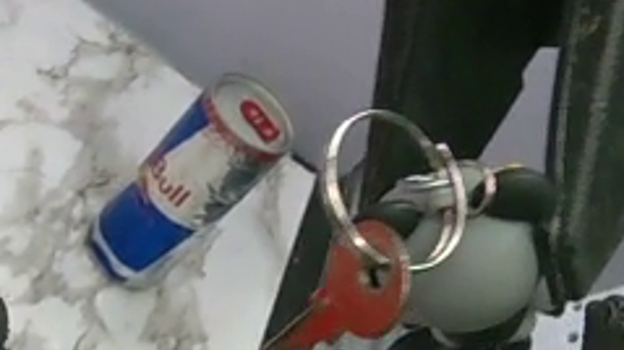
3.4 centimetres of clearance, enough for the blue can? Write 1 for yes and 0 for no. 0
Tell me the distance from the viewpoint to the thin key. 14.0 centimetres.
Say how far the blue can @ [231, 137] is from the thin key @ [358, 299]. 36.8 centimetres.
